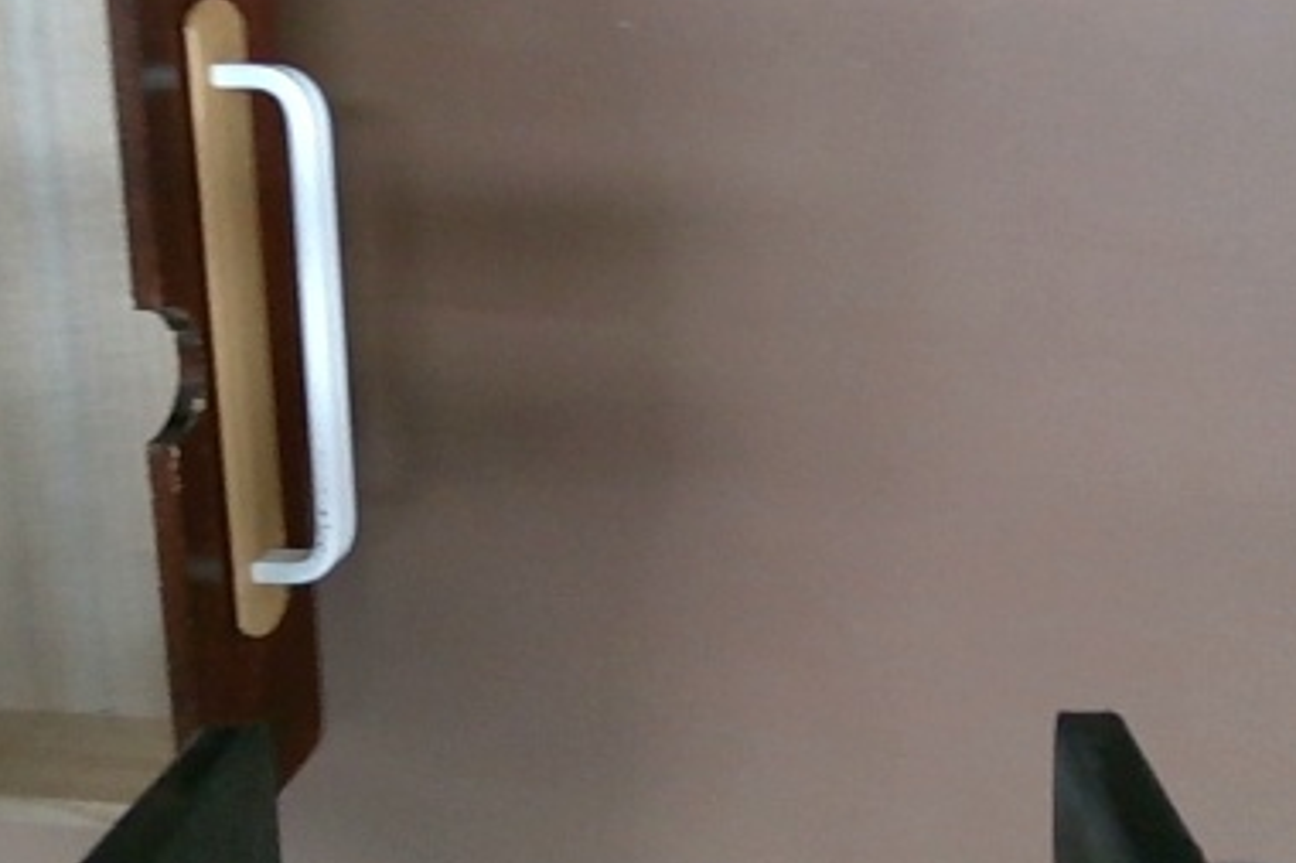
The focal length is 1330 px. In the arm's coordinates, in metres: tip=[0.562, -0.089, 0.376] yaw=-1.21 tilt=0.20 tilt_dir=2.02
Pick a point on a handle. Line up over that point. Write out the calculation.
Handle: at (301, 97)
Spot straight below the gripper: (905, 211)
Offset right in the picture ≈ -0.176 m
Offset up in the picture ≈ 0.055 m
Picture right, in the arm's axes = (cos(yaw), sin(yaw)) = (cos(-1.21), sin(-1.21)) = (0.353, -0.936)
Picture up, in the arm's axes = (-sin(yaw), cos(yaw)) = (0.936, 0.353)
Move = offset right × picture right + offset up × picture up = -0.176 × (0.353, -0.936) + 0.055 × (0.936, 0.353) = (-0.011, 0.184) m
Goal = tip + move = (0.562, -0.089) + (-0.011, 0.184) = (0.551, 0.095) m
Distance to move = √((-0.011)² + 0.184²) = 0.184 m
Already lined up (within 0.02 m)? 0.184 ≥ 0.02, so no
